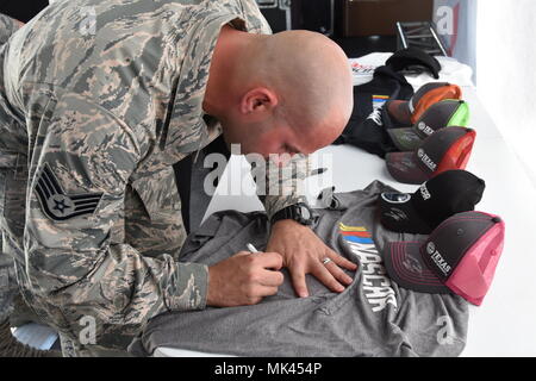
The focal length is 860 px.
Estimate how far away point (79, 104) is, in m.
1.29
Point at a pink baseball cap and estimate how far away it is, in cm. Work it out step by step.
Position in the image: (450, 257)
Opposite edges: (390, 275), (503, 242)
Size in pixels = √((503 - 390)² + (275 - 242)²) = 118 px
Real size ≈ 20.7 cm
Depth = focal length · real size / size in pixels = 860 · 20.7 / 118 = 150.9 cm
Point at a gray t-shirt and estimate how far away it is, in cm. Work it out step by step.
Position in the image: (324, 310)
Opposite edges: (153, 319), (465, 303)
Size in pixels = √((465 - 153)² + (319 - 303)²) = 312 px
Real size ≈ 53.5 cm
Depth = focal length · real size / size in pixels = 860 · 53.5 / 312 = 147.5 cm
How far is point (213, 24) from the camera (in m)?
1.40
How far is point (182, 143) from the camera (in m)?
1.47
